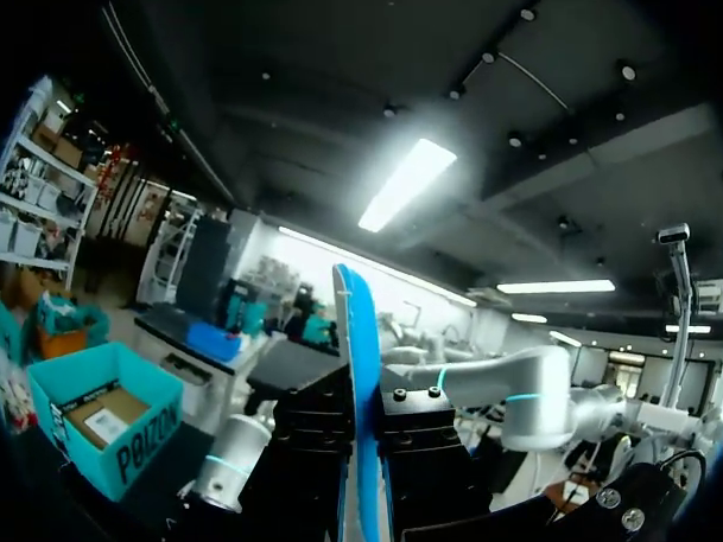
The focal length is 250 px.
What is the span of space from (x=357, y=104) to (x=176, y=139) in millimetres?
3265

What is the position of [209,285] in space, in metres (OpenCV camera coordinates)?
(-1.073, 0.092, 1.541)

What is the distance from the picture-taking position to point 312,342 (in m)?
2.94

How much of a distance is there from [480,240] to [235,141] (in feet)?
16.70

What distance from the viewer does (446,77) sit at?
1.62 m

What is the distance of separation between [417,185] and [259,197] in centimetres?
521.3

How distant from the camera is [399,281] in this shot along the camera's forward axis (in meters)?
6.13

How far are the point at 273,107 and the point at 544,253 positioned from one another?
4787 millimetres

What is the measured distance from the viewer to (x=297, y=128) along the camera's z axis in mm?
3131

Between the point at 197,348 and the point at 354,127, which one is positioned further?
the point at 354,127

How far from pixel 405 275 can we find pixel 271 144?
4.24m

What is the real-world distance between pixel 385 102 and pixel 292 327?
201.35 inches

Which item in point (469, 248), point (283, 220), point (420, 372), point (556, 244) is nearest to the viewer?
point (420, 372)

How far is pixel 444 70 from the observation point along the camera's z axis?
61.33 inches

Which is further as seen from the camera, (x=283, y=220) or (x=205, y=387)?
(x=283, y=220)

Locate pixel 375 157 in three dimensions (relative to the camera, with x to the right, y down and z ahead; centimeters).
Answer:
(19.4, -157.7, 322.3)

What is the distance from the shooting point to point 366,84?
2081mm

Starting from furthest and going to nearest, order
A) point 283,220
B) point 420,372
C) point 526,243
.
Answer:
1. point 283,220
2. point 526,243
3. point 420,372

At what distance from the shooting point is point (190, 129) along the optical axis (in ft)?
9.22

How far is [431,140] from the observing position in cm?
164.4

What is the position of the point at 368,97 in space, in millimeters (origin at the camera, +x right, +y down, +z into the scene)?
(72, -1886, 2258)

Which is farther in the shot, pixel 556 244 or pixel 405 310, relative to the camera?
pixel 405 310

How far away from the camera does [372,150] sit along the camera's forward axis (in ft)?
10.20
